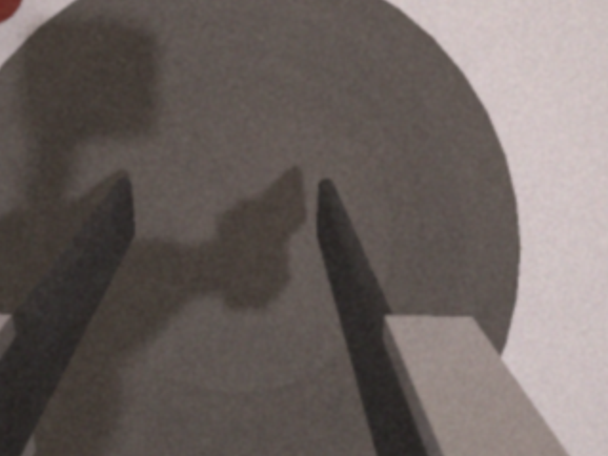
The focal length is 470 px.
* **pixel 134,140 camera depth:** 17.6cm.
* **camera range to the plate at 225,241:** 18.8cm.
* **real distance pixel 357,29 to the plate at 225,241:** 10.1cm.
* **viewer distance to pixel 237,161:** 18.7cm.
* **Distance (pixel 237,161, pixel 252,374):** 8.4cm.
* **pixel 252,374 depth estimate:** 19.4cm.
